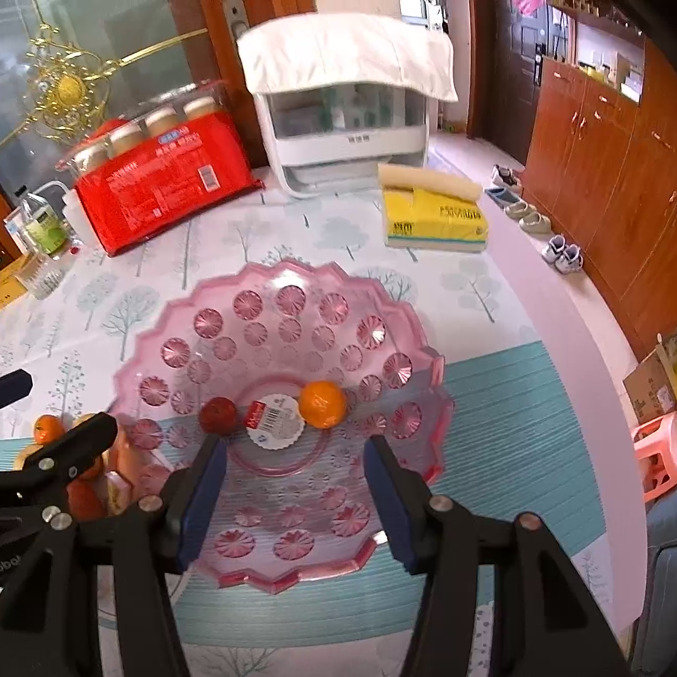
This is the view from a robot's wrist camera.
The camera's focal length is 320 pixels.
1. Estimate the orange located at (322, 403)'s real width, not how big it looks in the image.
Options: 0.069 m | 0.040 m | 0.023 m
0.040 m
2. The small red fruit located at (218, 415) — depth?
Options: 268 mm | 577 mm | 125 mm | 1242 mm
268 mm
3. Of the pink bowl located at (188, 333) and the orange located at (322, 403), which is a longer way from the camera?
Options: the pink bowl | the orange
the pink bowl
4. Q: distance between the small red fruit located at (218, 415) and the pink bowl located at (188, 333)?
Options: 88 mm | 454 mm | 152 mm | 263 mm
88 mm
